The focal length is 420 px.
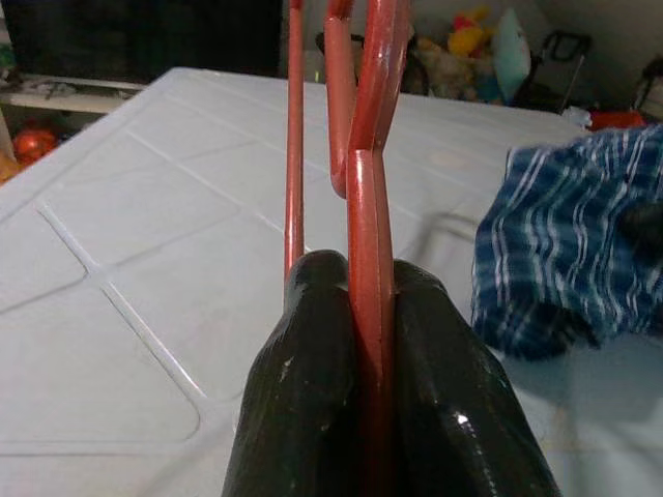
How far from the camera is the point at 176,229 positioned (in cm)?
29.2

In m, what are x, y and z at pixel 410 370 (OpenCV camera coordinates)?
(0.011, 0.018, 0.061)

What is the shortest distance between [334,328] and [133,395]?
5.71 inches

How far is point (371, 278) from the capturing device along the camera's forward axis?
7.3cm

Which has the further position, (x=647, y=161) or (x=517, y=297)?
(x=647, y=161)

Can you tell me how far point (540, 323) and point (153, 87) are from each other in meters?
0.641

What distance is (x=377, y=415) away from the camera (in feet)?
0.214

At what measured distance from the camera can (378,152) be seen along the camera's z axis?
0.089m

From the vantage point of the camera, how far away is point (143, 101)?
22.23 inches

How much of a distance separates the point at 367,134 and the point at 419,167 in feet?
1.349

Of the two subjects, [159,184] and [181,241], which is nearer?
[181,241]

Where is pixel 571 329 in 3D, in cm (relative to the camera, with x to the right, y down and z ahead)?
(11.9, 4.3, 21.5)

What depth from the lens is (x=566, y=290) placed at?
0.666ft

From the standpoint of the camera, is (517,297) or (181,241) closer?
(517,297)

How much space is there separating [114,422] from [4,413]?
39 millimetres

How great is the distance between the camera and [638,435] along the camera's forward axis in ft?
0.642

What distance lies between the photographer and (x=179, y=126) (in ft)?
1.610

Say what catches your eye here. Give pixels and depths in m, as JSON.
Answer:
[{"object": "red bar", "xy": [370, 206], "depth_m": 0.082}]
